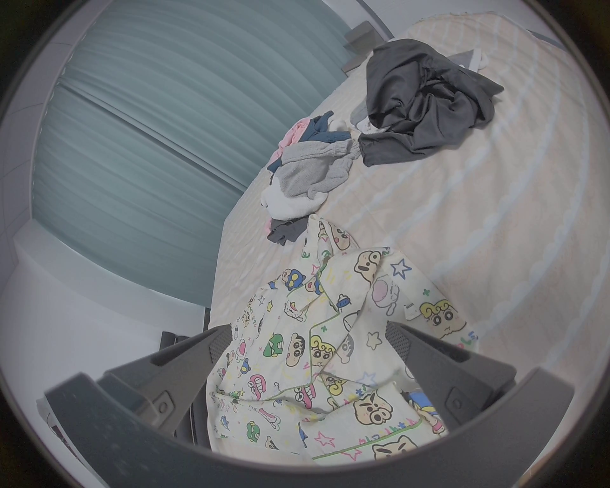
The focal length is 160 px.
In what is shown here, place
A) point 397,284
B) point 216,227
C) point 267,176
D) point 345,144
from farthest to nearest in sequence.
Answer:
point 216,227
point 267,176
point 345,144
point 397,284

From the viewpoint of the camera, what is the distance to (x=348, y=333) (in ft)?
0.623

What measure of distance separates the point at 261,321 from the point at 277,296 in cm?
7.4

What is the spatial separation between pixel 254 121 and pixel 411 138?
1217 mm

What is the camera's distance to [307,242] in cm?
29.3

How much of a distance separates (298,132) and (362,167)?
21.9 cm

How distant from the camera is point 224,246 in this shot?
2.841 ft

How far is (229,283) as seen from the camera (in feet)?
1.857

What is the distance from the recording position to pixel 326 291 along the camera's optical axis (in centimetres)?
20.3

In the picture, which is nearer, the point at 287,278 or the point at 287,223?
the point at 287,278

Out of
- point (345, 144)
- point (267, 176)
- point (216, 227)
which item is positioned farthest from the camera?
point (216, 227)

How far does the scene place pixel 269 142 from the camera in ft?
3.776

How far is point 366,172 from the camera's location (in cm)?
30.6

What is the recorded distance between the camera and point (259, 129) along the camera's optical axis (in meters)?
1.067

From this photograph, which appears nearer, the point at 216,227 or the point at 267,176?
the point at 267,176

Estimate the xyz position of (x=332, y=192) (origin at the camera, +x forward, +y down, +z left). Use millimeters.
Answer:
(357, -115, -63)

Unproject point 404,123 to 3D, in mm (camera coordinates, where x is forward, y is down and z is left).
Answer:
(220, -212, -177)

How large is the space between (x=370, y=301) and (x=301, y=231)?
0.749 ft

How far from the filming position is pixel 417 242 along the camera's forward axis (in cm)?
18.2

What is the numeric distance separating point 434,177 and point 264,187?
2.390 feet

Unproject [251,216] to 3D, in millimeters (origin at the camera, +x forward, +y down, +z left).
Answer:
(717, -123, 239)

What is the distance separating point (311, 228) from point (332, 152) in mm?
197

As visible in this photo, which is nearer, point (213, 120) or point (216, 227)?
point (213, 120)
